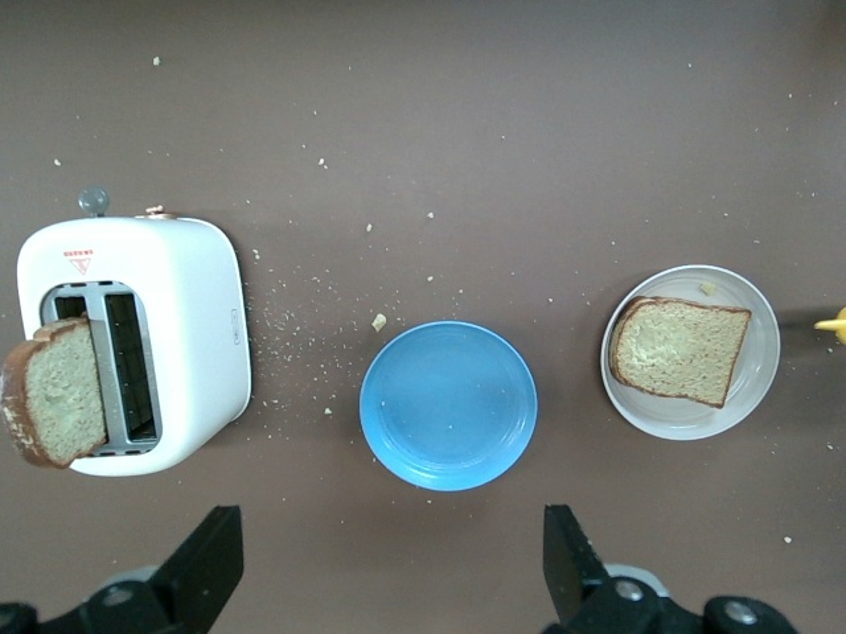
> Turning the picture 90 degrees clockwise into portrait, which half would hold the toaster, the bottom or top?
top
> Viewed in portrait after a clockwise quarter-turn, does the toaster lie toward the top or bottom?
top
